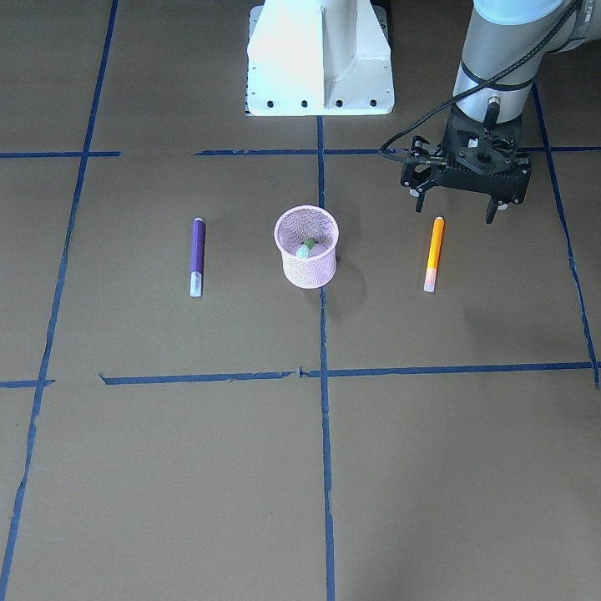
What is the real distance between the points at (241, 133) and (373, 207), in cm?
27.5
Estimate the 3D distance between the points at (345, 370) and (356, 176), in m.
0.343
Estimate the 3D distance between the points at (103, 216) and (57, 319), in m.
0.182
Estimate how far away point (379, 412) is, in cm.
81.5
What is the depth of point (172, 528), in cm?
74.6
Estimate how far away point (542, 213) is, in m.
0.966
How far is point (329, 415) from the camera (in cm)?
81.1
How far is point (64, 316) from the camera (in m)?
0.852
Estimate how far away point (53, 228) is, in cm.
91.6
